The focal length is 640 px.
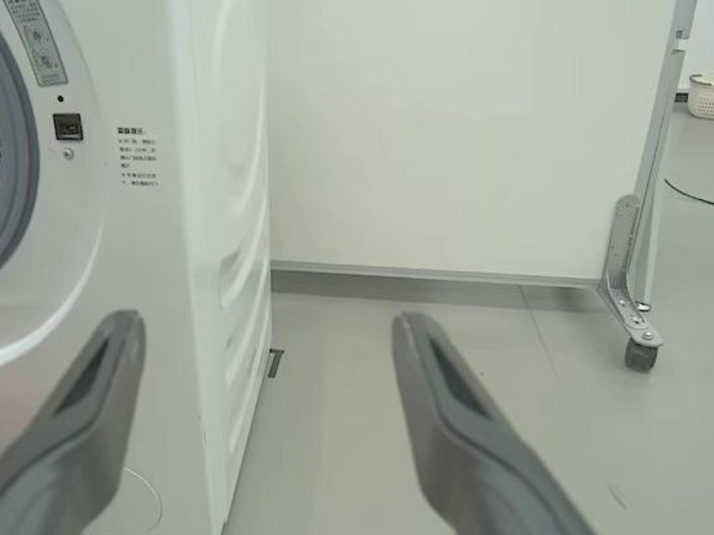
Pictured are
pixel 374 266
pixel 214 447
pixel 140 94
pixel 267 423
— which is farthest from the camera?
pixel 374 266

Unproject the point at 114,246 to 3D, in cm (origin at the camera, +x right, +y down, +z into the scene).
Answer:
(-19.5, -1.9, 49.5)

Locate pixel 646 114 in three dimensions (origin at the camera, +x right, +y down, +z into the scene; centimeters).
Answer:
(42.0, -22.4, 105.2)

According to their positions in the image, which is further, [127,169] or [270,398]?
[270,398]

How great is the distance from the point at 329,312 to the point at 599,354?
450mm

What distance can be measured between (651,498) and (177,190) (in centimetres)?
65.2

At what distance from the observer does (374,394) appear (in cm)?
95.5

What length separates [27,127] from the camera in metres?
0.479

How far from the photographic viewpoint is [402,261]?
116.5 centimetres

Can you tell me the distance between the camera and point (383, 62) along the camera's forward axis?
1.040m

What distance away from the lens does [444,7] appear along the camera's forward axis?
1.007 metres

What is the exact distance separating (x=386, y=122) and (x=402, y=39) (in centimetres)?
12.4

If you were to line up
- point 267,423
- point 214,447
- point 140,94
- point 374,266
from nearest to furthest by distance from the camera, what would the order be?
point 140,94 → point 214,447 → point 267,423 → point 374,266

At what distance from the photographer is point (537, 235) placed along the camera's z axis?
1.137m

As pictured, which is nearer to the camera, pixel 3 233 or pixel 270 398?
pixel 3 233

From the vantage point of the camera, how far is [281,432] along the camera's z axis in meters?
0.856

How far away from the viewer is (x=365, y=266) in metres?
1.173

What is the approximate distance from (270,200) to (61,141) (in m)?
0.654

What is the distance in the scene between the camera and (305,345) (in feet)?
3.532

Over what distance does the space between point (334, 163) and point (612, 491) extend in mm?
637

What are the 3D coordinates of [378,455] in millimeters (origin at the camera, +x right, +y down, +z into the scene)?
(26, 242, 824)

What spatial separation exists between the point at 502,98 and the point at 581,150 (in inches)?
5.82

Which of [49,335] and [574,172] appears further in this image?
[574,172]
